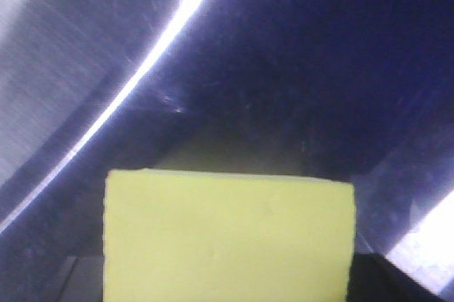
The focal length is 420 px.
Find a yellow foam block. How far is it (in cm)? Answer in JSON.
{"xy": [224, 268], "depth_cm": 9.0}
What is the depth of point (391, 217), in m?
0.17
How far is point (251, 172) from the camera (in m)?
0.17
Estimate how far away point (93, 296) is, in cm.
8.8
